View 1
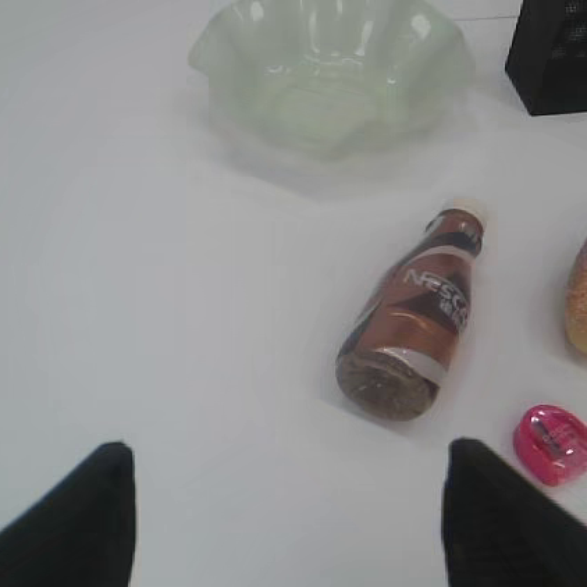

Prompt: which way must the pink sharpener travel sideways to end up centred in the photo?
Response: left

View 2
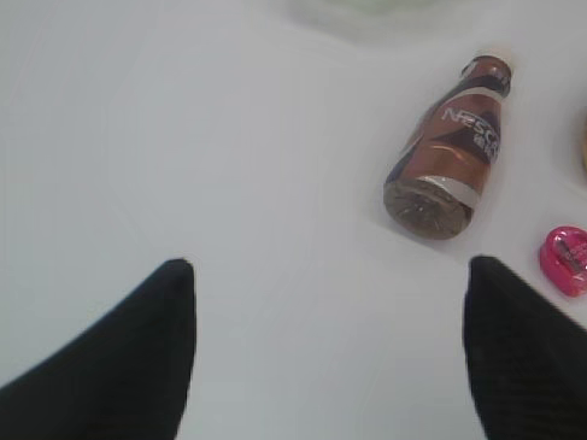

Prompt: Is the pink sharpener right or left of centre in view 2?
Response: right

